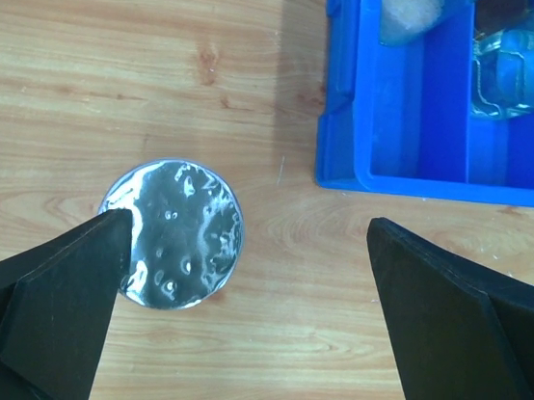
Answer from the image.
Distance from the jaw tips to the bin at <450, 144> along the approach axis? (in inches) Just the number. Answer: 5.0
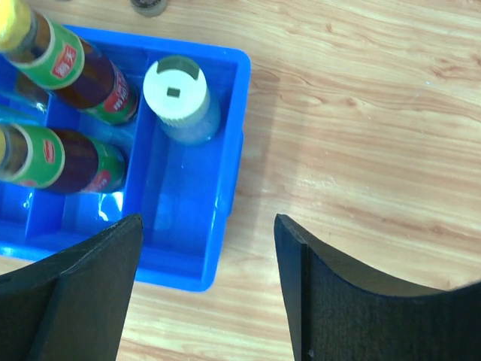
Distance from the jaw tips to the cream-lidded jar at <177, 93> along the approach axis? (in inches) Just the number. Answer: 4.6
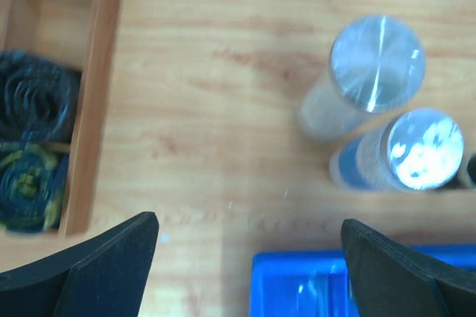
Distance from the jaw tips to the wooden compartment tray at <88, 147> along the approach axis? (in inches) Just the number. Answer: 6.3
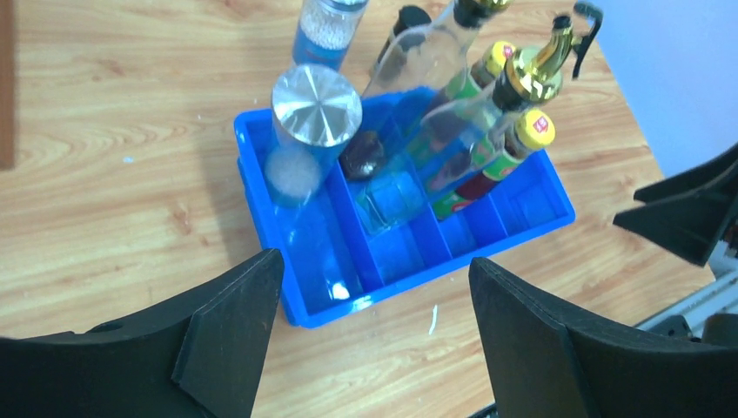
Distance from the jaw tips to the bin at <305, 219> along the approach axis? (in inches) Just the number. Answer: 6.9
